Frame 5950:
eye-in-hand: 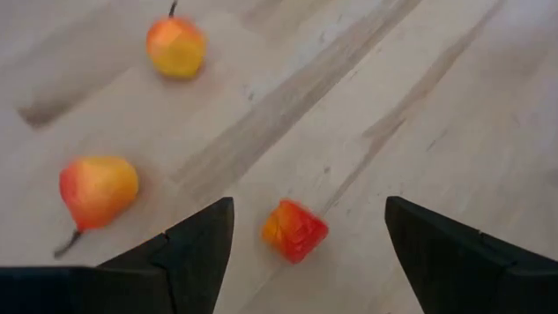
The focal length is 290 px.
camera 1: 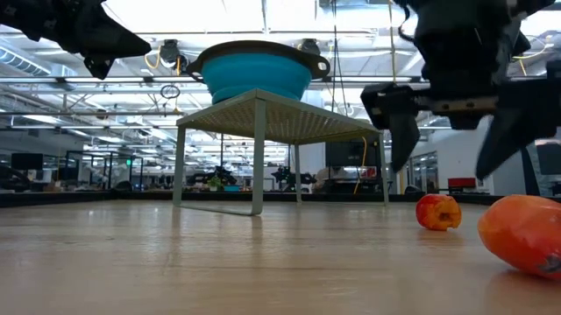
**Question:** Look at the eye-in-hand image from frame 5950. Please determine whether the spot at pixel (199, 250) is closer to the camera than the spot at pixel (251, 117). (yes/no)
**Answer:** Yes

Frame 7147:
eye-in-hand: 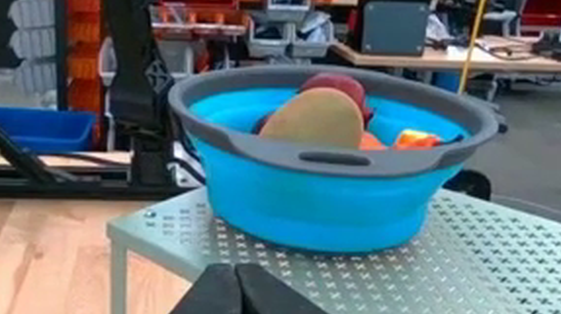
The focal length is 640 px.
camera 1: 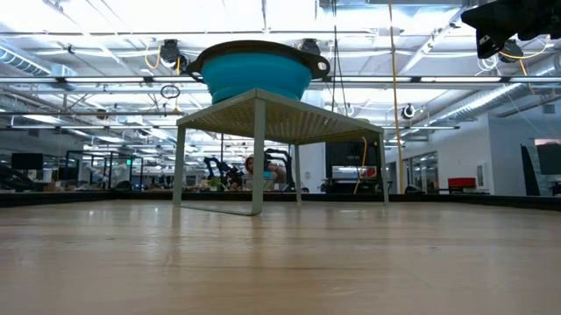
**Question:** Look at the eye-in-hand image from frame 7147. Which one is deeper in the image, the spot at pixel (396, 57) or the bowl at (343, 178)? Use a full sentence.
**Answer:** Of the bowl at (343, 178) and the spot at pixel (396, 57), the one sitting further away is the spot at pixel (396, 57).

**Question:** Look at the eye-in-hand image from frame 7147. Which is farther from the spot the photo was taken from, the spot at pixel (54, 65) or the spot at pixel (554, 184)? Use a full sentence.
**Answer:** Depth comparison of the spot at pixel (54, 65) and the spot at pixel (554, 184): the farther is the spot at pixel (554, 184).

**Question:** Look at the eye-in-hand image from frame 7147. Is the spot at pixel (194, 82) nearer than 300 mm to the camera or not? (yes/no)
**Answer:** No

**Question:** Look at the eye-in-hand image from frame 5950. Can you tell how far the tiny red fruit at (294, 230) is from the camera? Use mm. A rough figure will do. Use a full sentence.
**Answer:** The tiny red fruit at (294, 230) appears at a camera distance of 124 mm.

